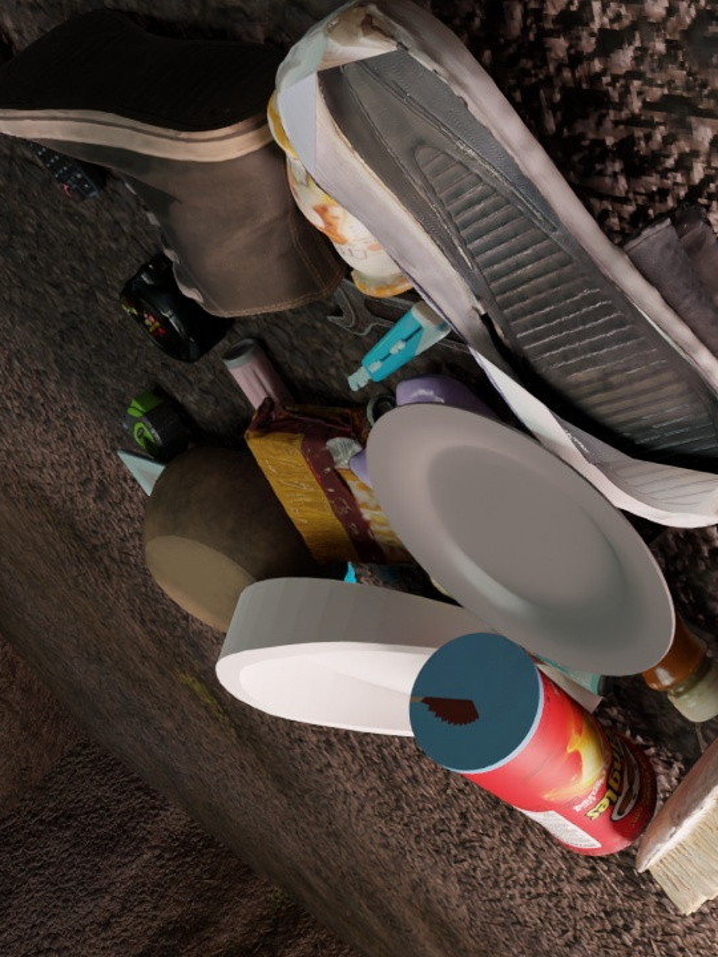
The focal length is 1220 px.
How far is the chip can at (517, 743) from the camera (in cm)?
76.6
